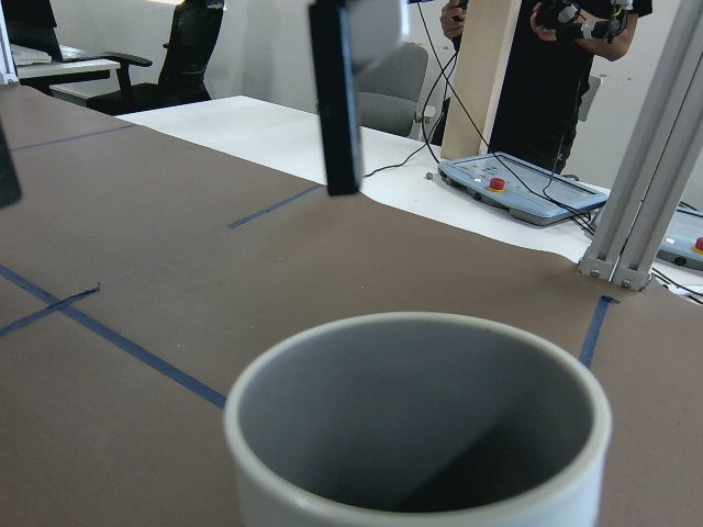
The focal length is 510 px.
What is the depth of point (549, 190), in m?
1.022
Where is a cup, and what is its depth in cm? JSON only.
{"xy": [385, 419], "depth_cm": 15.0}
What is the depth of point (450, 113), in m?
1.201
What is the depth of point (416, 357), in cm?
14.3
